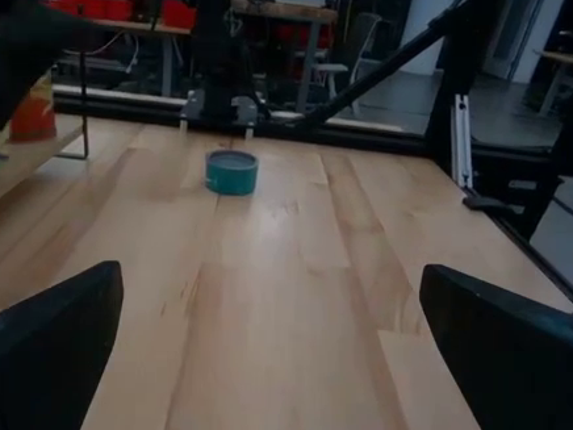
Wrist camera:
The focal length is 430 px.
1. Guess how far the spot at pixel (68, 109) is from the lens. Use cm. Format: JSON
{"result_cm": 66.9}
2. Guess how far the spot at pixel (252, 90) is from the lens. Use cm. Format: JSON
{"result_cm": 68.3}
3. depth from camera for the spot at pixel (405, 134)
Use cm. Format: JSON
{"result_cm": 75.0}
